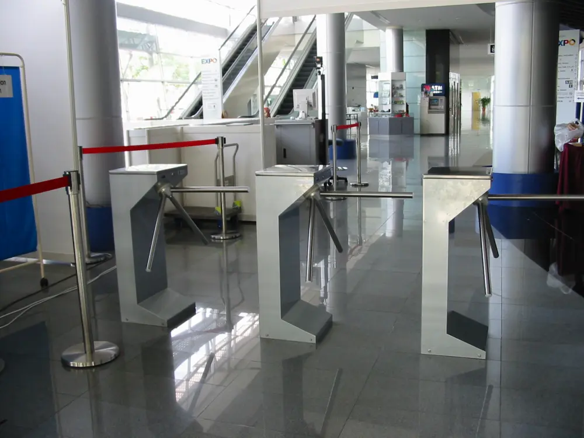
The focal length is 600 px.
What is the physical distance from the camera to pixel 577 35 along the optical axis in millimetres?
9055

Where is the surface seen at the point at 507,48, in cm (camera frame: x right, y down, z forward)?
(246, -194, 689)

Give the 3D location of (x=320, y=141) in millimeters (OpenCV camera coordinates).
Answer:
(458, -1262, 9758)

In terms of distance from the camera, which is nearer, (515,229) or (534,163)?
(515,229)

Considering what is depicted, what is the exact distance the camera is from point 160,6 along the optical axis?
1714cm

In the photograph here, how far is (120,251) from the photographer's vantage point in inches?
141

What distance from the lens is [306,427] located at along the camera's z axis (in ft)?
7.84

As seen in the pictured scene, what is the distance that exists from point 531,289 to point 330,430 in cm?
216

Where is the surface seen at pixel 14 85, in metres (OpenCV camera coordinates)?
(-1.97, -0.95, 4.28)

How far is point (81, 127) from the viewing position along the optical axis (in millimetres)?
5371

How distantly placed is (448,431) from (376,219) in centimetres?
421

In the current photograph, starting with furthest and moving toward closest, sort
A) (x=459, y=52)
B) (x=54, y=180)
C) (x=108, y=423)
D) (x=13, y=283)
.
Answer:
(x=459, y=52) > (x=13, y=283) > (x=54, y=180) > (x=108, y=423)

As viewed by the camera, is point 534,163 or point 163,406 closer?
point 163,406

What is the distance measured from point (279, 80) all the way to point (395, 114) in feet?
19.2

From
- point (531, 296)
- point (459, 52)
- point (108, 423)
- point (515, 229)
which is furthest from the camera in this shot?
point (459, 52)

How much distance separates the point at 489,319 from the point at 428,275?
2.41 feet

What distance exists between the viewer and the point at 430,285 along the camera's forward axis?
2973 millimetres

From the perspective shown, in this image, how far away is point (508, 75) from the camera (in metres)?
6.93

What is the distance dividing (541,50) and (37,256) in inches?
224

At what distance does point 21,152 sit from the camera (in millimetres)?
4375

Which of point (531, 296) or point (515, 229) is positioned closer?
point (531, 296)

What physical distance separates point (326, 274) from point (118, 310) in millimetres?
1517

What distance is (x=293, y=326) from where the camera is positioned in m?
3.25
